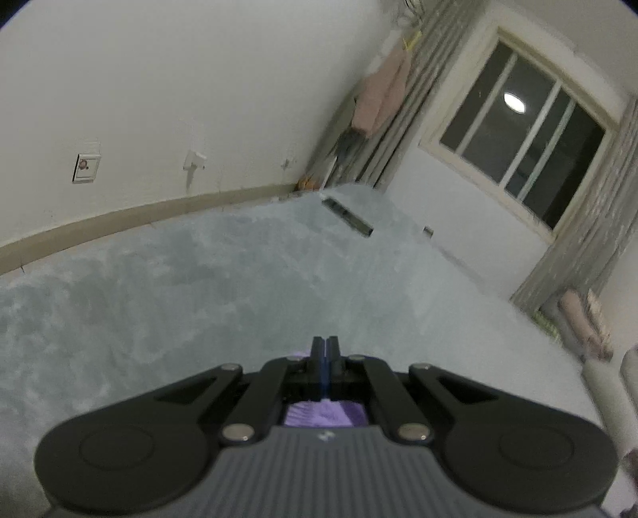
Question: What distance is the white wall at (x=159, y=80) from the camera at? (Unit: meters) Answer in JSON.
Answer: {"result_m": 0.70}

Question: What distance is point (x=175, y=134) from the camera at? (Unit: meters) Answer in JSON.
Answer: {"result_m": 0.93}

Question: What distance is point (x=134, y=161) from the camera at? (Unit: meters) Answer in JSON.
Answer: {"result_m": 0.83}

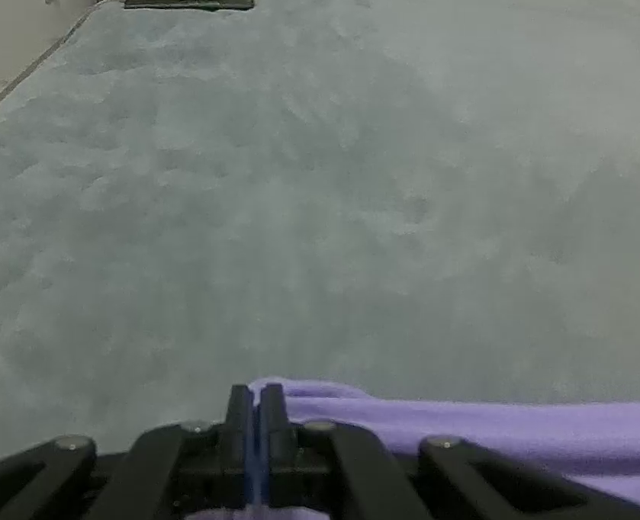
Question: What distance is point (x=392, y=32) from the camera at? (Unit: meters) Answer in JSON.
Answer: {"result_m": 0.56}

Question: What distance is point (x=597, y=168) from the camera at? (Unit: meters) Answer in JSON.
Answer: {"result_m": 0.36}

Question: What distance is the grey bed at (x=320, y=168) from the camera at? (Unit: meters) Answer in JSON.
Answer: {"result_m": 0.35}

